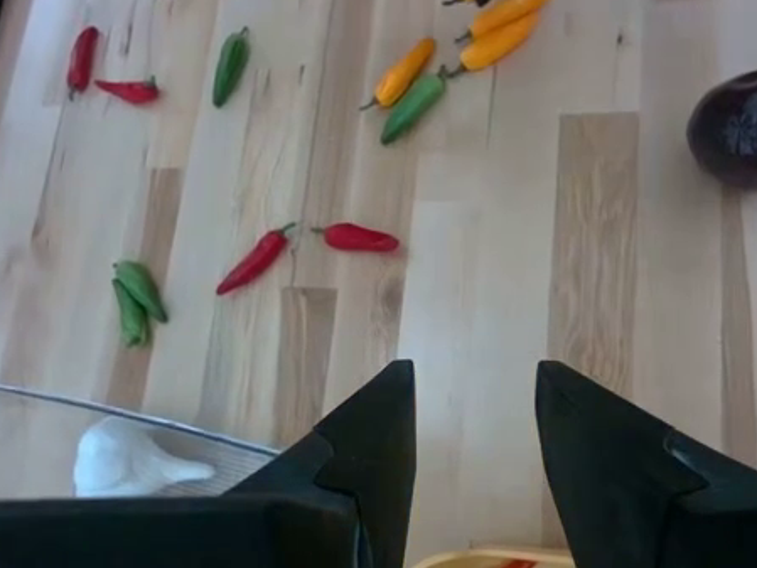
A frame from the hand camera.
depth of the green chilli near (235, 49)	15.4 inches.
Camera frame vertical offset sign from the tool axis for the green chilli near (235, 49)	Up.
the green chilli near (235, 49) horizontal offset from tool tip	Left 5.8 inches.
jaw tip to the red chilli near (272, 245) distance	10.7 inches.
